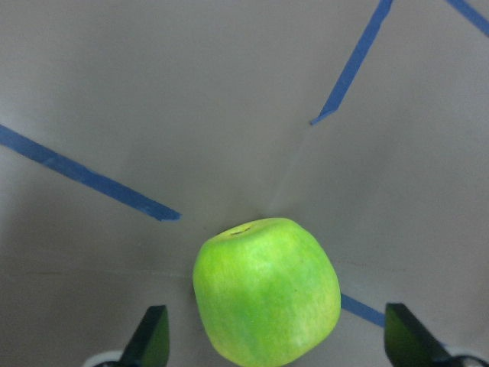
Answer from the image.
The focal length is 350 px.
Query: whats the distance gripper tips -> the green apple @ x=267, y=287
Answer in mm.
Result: 14
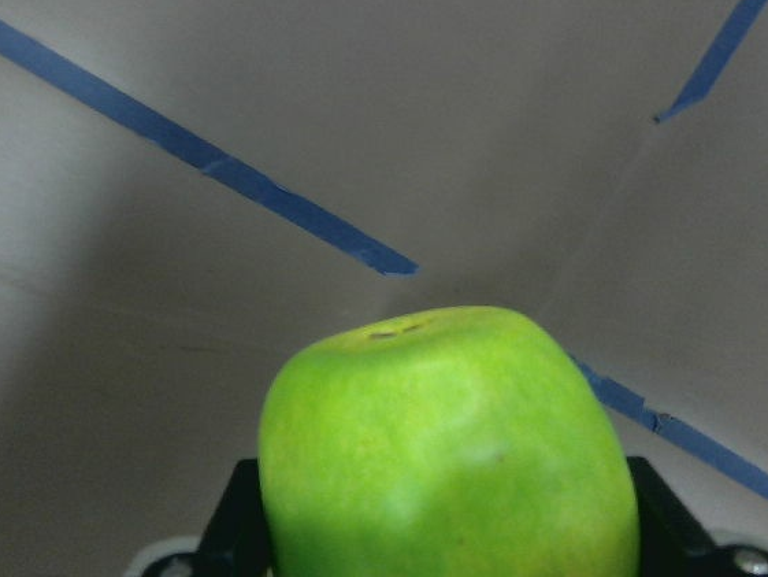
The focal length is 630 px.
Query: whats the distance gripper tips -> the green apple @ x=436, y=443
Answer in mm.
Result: 39
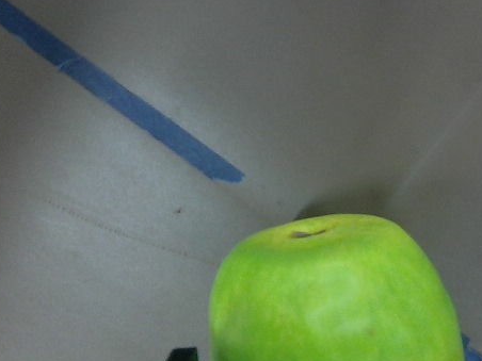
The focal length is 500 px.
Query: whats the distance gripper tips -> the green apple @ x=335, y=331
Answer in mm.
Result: 38
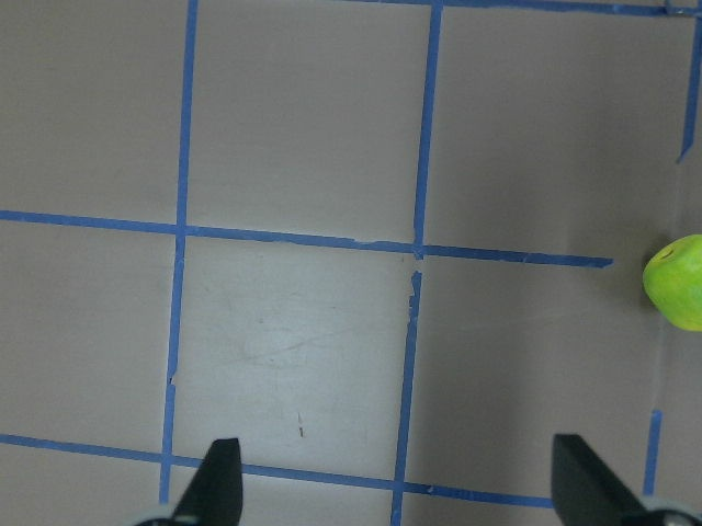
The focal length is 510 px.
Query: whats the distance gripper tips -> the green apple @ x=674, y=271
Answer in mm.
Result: 370
